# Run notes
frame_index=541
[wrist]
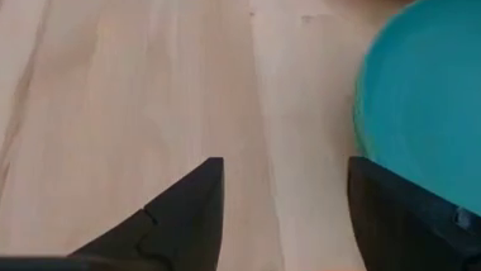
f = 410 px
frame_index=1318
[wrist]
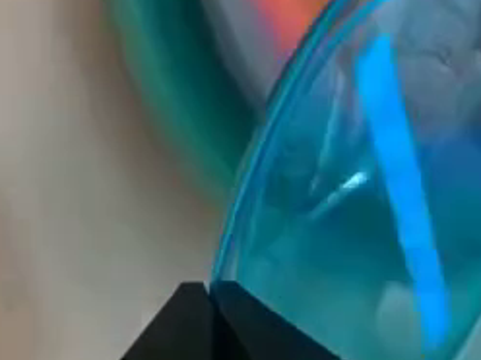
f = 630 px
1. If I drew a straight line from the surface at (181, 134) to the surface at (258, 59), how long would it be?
4.0 centimeters
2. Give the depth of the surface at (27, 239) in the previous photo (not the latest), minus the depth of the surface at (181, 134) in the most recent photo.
5.1 centimeters
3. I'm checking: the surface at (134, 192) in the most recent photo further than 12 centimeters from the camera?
yes
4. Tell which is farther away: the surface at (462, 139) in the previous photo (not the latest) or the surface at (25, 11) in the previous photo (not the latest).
the surface at (25, 11) in the previous photo (not the latest)
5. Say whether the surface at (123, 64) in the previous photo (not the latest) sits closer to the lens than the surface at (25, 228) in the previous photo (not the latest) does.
no
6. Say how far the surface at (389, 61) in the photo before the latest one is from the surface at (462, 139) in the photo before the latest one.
7.5 centimeters
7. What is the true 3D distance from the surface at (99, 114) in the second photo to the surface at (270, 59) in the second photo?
7.1 centimeters
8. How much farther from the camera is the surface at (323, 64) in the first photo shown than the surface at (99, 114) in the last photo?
9.5 centimeters
